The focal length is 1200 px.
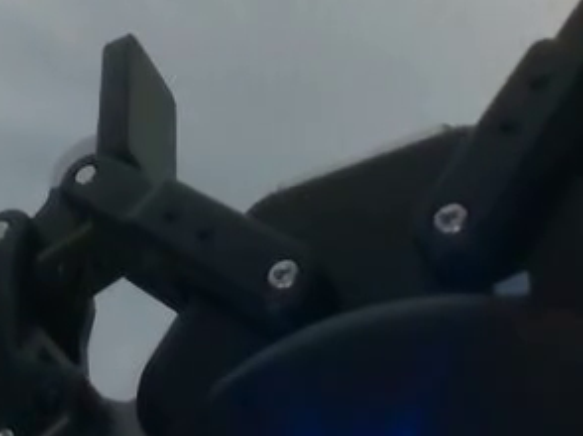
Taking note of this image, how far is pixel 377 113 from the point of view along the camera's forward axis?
59.5 cm

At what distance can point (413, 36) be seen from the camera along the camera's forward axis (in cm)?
56.2

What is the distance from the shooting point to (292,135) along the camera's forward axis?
60.9 cm

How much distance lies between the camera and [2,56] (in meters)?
0.586

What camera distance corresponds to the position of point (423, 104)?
588mm

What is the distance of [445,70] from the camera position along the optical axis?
0.574 m

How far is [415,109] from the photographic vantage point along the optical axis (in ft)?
1.938

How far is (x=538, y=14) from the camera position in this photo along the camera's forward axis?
548mm

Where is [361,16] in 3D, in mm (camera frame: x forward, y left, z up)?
(556, -33, 93)

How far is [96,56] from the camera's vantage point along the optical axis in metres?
0.582
